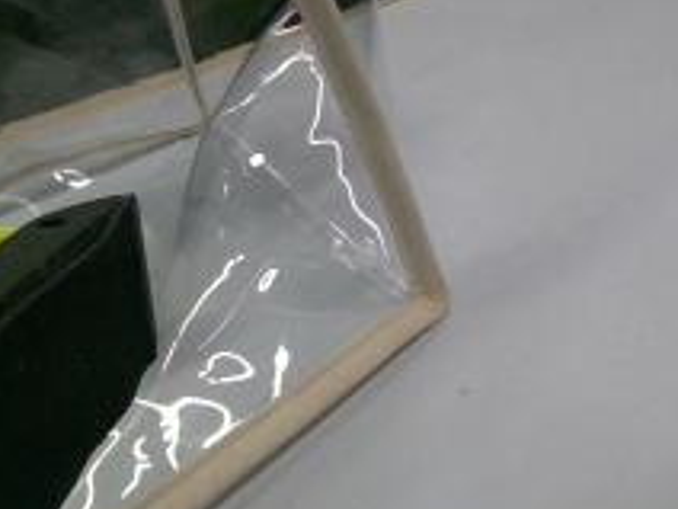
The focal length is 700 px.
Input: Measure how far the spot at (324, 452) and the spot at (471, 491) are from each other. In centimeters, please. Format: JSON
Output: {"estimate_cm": 4.1}
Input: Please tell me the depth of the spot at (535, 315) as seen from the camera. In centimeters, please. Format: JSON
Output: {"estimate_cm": 22.0}
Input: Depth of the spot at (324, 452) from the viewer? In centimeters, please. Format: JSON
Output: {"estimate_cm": 19.1}
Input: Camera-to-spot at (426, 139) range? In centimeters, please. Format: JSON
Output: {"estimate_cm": 34.0}
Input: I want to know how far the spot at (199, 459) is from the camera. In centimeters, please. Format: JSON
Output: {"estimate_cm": 18.2}
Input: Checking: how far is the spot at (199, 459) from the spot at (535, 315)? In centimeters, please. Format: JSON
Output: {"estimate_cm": 10.9}
